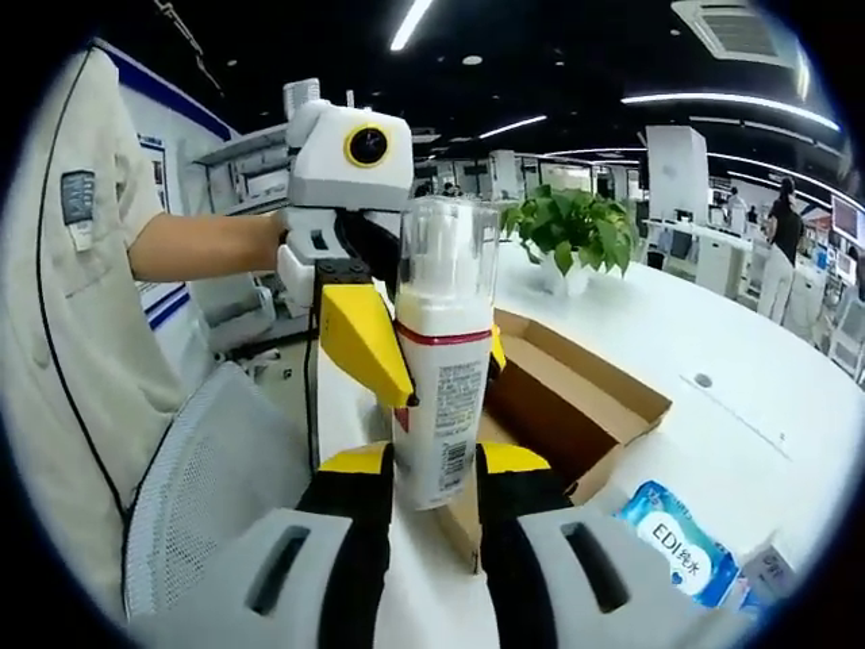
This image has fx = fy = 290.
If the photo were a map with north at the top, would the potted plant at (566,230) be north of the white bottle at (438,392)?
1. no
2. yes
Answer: 2
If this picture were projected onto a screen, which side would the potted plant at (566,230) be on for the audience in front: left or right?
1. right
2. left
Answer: 1
